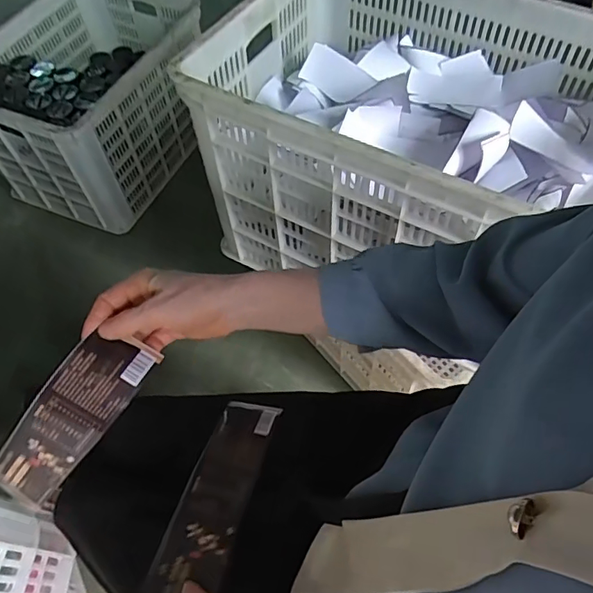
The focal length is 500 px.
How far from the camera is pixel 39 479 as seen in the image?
19.00 inches

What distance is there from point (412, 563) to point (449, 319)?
0.21 metres

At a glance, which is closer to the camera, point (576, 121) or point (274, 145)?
point (274, 145)

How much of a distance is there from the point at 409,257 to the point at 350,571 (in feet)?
0.91

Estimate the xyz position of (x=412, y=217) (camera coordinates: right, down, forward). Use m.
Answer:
(0.147, -0.097, 0.626)

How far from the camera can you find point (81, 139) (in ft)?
3.89

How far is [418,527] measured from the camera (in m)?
0.34

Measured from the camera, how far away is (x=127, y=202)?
1389 mm

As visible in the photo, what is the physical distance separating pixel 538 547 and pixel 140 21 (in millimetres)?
1706

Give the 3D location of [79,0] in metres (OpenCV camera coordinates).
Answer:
(-0.619, -0.844, 1.547)

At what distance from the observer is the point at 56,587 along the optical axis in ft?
2.11

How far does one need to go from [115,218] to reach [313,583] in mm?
1215

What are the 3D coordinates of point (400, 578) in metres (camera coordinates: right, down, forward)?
(0.073, 0.199, 0.329)

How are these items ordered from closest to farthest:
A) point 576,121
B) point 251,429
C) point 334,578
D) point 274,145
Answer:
point 334,578 < point 251,429 < point 274,145 < point 576,121

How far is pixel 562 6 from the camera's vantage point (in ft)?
2.43

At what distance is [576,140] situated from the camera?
0.73 metres

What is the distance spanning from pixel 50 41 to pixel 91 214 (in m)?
0.51

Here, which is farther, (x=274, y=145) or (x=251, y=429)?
(x=274, y=145)

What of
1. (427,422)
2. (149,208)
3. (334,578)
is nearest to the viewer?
(334,578)

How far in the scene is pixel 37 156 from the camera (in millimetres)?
1283

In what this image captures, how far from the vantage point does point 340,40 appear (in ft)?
3.11

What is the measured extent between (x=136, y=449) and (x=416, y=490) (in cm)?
45.9
